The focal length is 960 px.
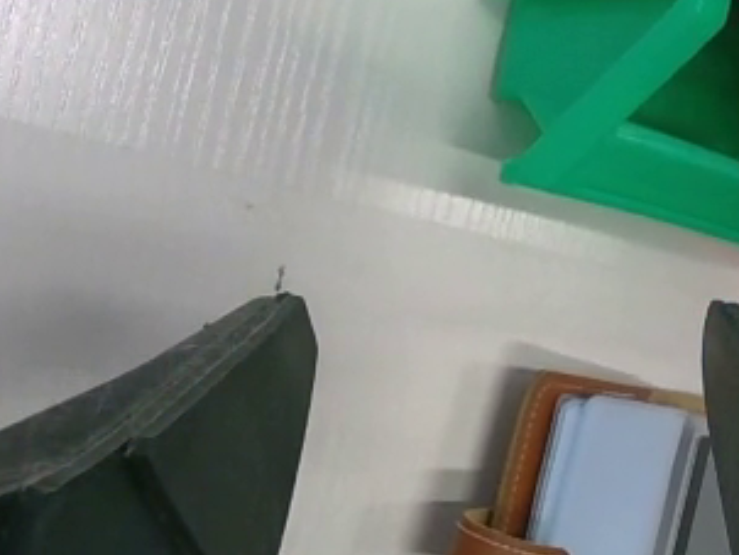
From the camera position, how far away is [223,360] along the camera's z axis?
0.12m

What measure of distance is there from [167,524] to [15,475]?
2.0 centimetres

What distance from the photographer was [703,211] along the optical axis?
0.820ft

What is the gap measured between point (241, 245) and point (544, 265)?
0.303ft

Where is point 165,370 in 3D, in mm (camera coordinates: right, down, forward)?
(-22, 10, 114)

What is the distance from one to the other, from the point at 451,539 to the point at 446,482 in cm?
1.7

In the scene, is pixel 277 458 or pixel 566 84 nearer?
pixel 277 458

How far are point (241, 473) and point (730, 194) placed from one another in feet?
0.57

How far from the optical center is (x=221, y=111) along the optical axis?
22.3cm

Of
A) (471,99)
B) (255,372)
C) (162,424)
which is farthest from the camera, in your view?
(471,99)

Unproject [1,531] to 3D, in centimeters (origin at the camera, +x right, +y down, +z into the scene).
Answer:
(-2.5, 1.7, 7.2)

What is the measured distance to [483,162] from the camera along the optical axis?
26.0cm

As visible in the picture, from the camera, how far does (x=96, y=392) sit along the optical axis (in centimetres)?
10.8

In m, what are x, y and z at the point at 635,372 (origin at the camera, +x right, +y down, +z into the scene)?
(0.085, 0.031, 0.300)

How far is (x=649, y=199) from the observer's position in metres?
0.24

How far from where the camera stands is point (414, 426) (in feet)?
0.86

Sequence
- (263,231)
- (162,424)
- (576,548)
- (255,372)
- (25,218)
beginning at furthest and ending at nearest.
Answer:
1. (576,548)
2. (263,231)
3. (25,218)
4. (255,372)
5. (162,424)

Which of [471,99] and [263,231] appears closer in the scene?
[263,231]

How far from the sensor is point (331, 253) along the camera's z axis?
241mm

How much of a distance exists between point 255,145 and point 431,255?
0.06 metres

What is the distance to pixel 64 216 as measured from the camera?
210mm

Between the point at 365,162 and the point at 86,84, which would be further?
the point at 365,162

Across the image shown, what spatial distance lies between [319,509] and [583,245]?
106 mm
